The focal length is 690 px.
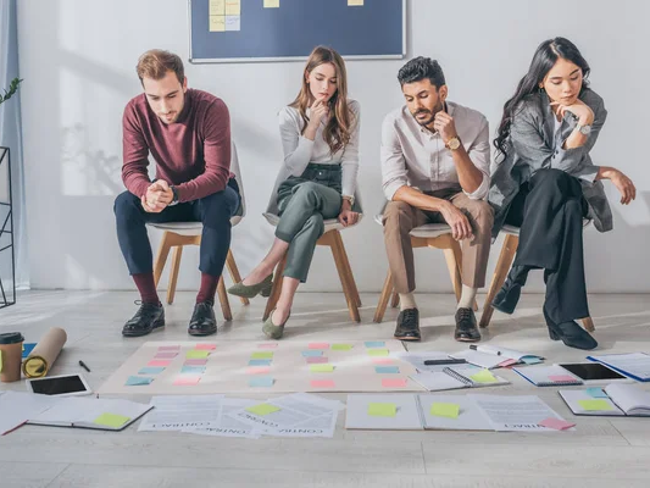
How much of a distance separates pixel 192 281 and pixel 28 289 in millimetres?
858

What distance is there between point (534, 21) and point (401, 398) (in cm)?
219

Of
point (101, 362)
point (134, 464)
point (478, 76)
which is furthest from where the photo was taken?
point (478, 76)

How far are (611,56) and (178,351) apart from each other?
240 cm

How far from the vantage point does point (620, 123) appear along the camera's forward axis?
326 centimetres

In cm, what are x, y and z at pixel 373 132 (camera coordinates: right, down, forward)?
(24, -54, 335)

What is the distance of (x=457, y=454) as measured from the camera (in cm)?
143

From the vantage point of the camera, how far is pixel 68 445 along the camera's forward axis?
149 cm

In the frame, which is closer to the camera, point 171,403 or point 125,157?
point 171,403

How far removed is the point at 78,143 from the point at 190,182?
125cm

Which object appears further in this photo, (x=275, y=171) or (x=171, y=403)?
(x=275, y=171)

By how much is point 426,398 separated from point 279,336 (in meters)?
0.81

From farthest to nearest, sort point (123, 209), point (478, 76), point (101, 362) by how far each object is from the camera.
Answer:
point (478, 76) → point (123, 209) → point (101, 362)

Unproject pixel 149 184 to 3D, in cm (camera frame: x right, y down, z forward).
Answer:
(-64, -22, 251)

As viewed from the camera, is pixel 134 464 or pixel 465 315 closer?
pixel 134 464

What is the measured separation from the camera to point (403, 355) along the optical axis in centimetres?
218

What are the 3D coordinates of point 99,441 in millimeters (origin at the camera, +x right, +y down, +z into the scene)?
(-494, 431, 1512)

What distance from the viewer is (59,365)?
2.11 metres

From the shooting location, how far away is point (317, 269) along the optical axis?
3.45 m

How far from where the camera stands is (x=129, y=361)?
2.13 metres

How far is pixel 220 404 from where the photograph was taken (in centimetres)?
172

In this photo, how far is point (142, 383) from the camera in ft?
6.22

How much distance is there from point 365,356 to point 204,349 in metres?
0.53
